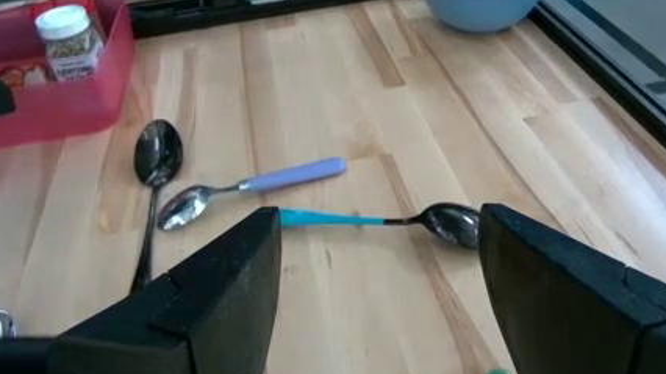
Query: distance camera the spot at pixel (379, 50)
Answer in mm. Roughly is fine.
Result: ~578 millimeters
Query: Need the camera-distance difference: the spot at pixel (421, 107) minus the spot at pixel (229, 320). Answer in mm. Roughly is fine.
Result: ~428 millimeters
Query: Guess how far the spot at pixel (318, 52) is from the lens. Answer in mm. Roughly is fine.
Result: ~589 millimeters
